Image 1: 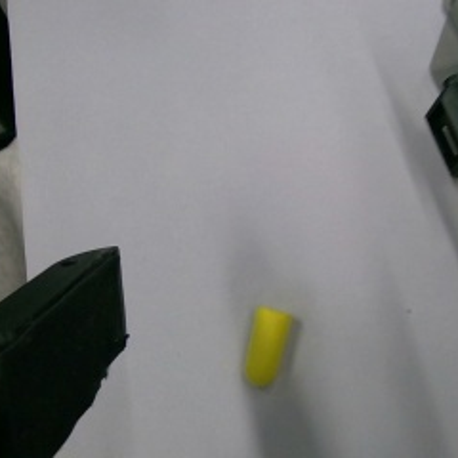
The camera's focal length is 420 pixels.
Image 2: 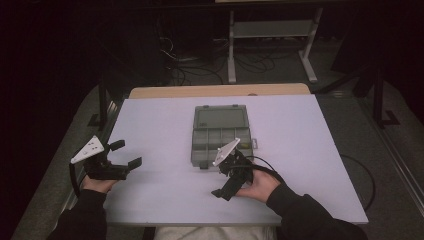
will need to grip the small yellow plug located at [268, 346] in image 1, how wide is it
1.2 cm
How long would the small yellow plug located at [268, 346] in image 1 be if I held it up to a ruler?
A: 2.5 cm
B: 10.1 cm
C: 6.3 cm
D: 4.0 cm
A
